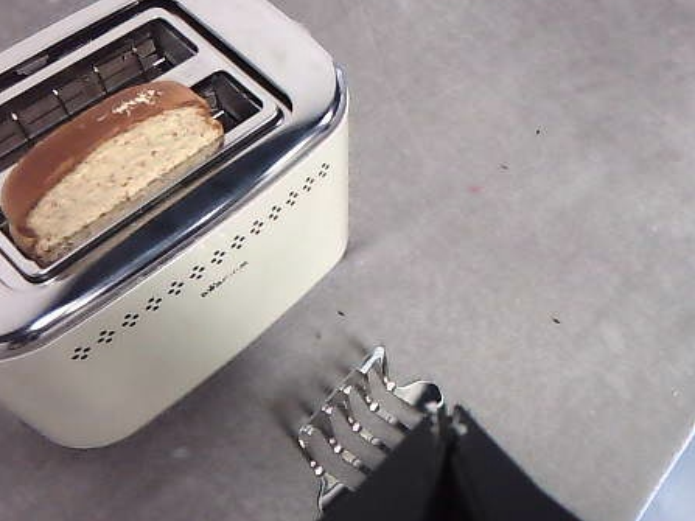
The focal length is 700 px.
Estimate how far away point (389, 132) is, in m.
0.62
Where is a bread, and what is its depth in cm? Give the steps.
Position in the image: (101, 162)
Edge pixels: (9, 225), (201, 98)
Size in pixels = sqrt((201 - 9)^2 + (225 - 98)^2) = 230 px
Actual size ≈ 9.9 cm
Distance = focal length * actual size / size in pixels = 700 * 9.9 / 230 = 30.1 cm
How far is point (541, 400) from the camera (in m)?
0.52
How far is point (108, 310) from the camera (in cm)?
33.9
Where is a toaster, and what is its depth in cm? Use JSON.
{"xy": [87, 341], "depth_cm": 34.4}
